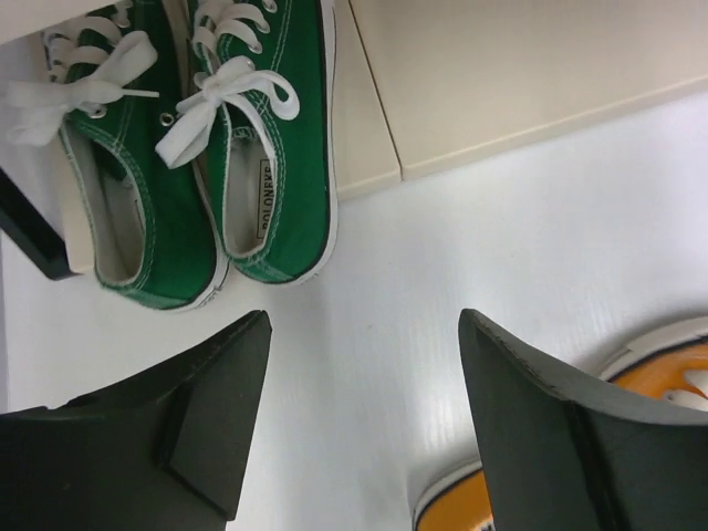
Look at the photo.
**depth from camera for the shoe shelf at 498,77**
0.27 m

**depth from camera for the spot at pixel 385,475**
0.28 m

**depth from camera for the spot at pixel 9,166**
0.29 m

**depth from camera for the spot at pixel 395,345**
0.29 m

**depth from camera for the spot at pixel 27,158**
0.30 m

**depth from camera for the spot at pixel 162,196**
0.23 m

